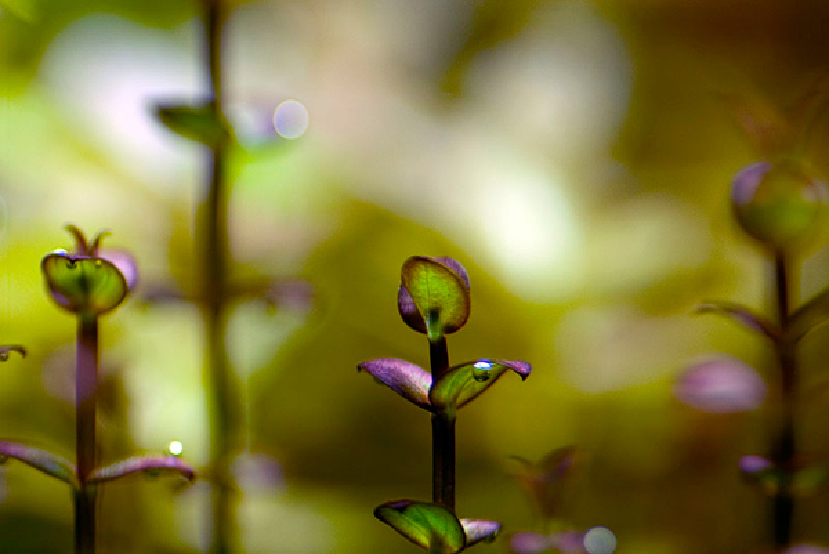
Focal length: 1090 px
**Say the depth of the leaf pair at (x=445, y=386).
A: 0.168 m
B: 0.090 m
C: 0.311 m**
B

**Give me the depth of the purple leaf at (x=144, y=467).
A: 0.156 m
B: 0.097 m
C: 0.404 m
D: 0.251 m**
B

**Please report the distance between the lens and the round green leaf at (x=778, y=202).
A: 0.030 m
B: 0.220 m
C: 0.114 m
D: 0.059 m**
C

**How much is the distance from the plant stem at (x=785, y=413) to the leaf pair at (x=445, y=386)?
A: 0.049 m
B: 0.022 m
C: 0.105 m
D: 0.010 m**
A

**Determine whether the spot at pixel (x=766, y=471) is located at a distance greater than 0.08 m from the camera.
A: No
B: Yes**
B

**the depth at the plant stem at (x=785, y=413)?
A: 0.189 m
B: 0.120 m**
B

